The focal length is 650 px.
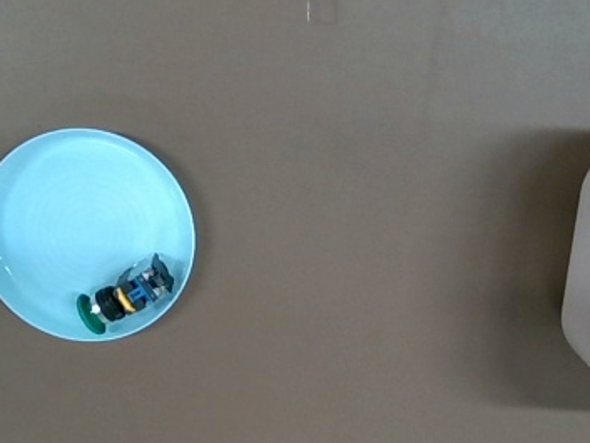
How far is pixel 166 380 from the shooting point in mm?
581

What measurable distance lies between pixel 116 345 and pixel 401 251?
266mm

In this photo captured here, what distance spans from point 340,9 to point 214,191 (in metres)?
0.18

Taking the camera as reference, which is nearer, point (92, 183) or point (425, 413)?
point (92, 183)

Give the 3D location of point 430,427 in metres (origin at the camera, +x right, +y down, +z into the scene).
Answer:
(0.124, 0.190, 0.610)

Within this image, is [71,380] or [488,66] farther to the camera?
[71,380]

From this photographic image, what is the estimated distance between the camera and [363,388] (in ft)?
1.96

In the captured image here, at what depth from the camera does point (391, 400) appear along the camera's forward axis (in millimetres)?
601

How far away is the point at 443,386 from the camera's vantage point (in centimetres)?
60.2

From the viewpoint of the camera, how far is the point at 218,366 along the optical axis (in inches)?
22.91

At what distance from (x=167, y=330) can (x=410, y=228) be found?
23.0 cm

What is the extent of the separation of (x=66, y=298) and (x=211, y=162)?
176 mm

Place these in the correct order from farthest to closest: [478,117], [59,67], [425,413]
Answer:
1. [425,413]
2. [478,117]
3. [59,67]

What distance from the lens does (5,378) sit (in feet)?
1.87

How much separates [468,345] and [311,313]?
0.475ft

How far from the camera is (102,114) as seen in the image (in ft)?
1.73

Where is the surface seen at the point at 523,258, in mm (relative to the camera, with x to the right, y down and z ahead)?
(198, 32, 579)

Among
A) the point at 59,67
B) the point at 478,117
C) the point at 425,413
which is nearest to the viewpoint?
the point at 59,67

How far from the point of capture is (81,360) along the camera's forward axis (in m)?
0.57

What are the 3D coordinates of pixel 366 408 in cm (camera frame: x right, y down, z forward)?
(6.5, 17.2, 60.1)

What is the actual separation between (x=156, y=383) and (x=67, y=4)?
1.102 feet

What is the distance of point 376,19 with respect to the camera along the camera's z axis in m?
0.53

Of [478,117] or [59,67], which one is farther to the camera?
[478,117]
